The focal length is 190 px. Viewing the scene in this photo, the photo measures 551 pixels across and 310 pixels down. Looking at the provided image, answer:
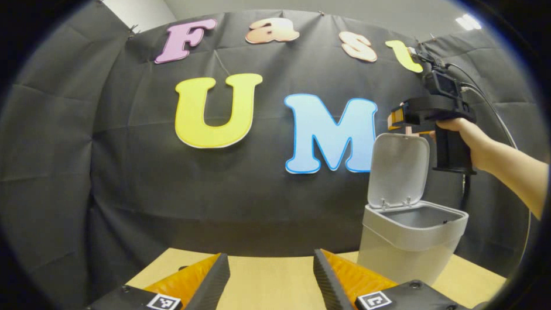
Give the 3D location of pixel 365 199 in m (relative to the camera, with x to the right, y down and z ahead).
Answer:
(0.362, 0.195, 0.672)

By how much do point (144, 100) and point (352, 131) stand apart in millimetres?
885

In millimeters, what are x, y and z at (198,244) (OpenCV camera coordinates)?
(-309, 403, 627)

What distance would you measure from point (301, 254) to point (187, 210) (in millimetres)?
502

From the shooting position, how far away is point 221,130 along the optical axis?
652 millimetres

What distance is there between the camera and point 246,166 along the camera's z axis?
0.658m

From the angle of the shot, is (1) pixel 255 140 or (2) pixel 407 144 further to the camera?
(1) pixel 255 140

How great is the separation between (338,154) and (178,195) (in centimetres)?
62.8

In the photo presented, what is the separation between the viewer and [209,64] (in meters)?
0.681

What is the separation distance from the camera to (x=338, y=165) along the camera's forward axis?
0.678m

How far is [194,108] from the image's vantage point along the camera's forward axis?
2.119 feet

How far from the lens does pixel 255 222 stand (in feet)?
2.125

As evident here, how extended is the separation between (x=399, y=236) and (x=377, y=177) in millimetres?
207

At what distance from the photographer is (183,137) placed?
63.3 cm

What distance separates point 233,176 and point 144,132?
43.8 centimetres

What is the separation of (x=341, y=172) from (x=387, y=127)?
0.329 metres

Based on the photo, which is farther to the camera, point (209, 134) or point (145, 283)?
point (209, 134)

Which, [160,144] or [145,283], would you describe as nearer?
[145,283]

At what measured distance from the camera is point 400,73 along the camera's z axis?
29.88 inches

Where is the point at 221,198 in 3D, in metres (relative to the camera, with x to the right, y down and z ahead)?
(-0.198, 0.177, 0.642)

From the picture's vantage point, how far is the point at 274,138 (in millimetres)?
676
